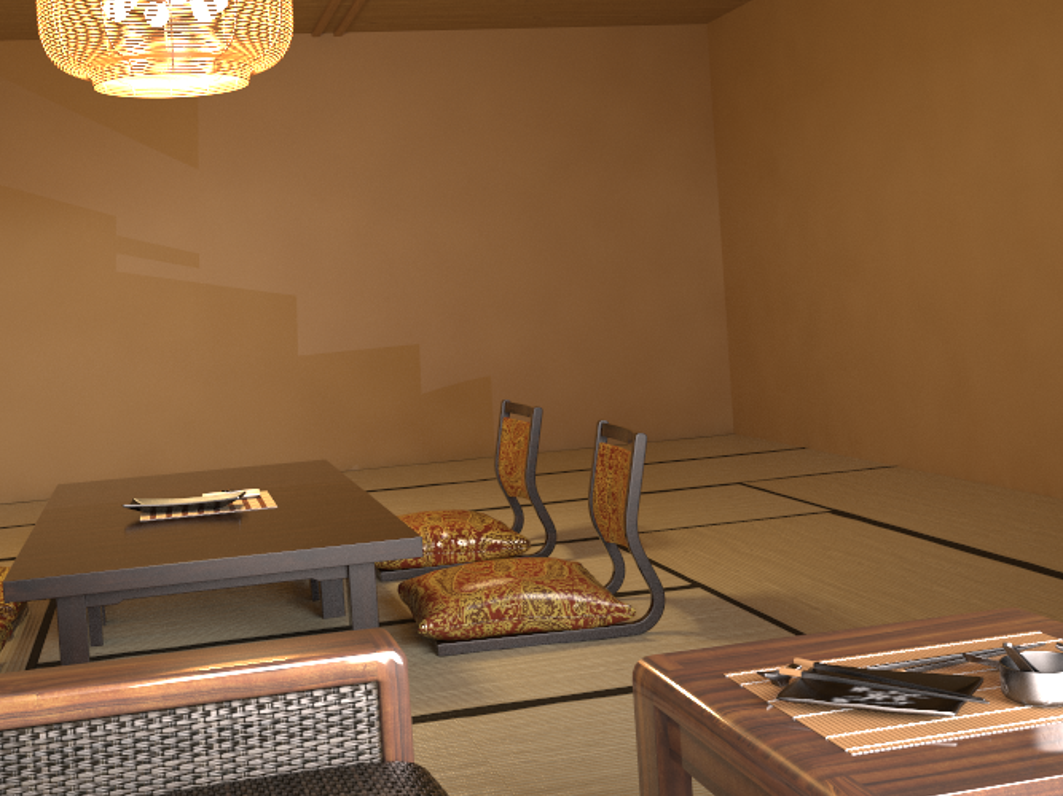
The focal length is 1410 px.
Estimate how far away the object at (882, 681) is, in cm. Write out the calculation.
Edges: (781, 670), (976, 689)
Physical span ~ 20.0 cm
Span in the image = sqrt((976 - 781)**2 + (689 - 670)**2) = 196 px
Distance = focal length * physical span / span in the image = 1410 * 20.0 / 196 = 143.9 cm
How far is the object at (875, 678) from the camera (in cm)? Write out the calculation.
Edges: (789, 664), (976, 691)
Physical span ~ 19.5 cm
Span in the image = sqrt((976 - 789)**2 + (691 - 664)**2) = 189 px
Distance = focal length * physical span / span in the image = 1410 * 19.5 / 189 = 145.5 cm
